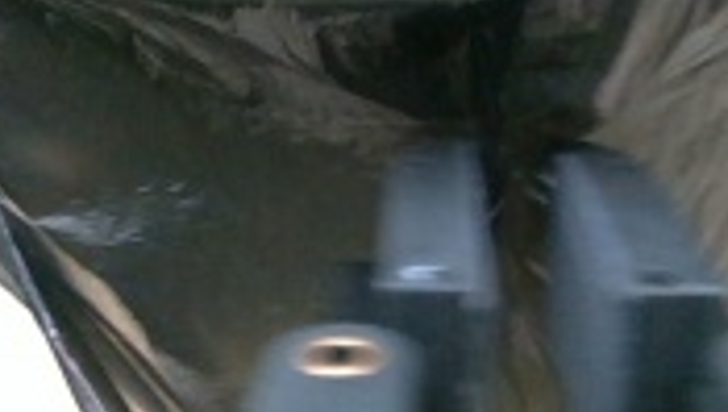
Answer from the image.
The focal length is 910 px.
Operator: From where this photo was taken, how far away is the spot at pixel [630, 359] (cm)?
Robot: I'd say 7.5 centimeters.
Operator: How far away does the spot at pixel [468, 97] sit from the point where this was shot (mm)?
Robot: About 96 millimeters.
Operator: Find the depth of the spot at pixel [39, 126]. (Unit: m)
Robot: It's about 0.111 meters away.
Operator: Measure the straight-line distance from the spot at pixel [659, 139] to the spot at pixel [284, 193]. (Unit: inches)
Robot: roughly 1.8 inches
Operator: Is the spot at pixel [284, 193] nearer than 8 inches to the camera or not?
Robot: Yep.
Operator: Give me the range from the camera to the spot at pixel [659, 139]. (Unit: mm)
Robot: Its depth is about 103 millimeters.
